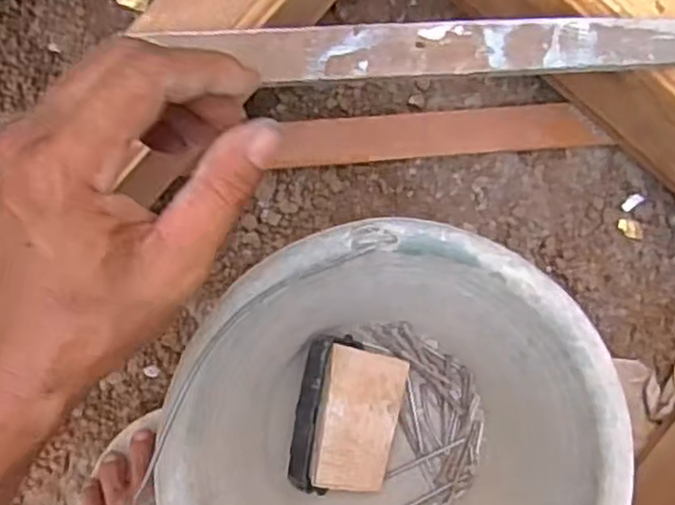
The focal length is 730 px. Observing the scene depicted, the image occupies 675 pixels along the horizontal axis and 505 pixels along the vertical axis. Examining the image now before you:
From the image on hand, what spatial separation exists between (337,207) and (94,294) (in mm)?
336

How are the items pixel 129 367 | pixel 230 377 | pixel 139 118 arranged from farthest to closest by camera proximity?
pixel 129 367
pixel 230 377
pixel 139 118

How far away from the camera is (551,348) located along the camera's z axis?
1.418ft

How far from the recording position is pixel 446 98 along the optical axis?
0.589m

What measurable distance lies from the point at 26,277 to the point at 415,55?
0.259m

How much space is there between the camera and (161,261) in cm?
26.6

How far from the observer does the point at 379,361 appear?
1.732ft

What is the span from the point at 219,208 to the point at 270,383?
276 millimetres

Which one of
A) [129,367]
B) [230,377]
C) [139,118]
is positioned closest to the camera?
[139,118]

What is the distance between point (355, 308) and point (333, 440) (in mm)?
101

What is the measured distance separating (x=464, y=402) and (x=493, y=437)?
0.111ft

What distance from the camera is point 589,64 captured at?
0.431 metres

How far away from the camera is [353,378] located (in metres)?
0.522

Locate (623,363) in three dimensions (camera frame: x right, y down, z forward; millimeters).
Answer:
(228, 89, 575)

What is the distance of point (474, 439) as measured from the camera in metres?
0.543

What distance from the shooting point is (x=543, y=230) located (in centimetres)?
57.9

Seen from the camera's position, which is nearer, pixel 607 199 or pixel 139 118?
pixel 139 118

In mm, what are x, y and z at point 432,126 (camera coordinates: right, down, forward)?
(75, -99, 578)

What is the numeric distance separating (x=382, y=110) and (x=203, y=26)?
19.4 centimetres

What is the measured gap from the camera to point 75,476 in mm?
543

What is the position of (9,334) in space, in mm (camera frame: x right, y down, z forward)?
(-120, 30, 271)

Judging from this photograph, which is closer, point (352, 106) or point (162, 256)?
point (162, 256)

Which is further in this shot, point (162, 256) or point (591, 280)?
point (591, 280)
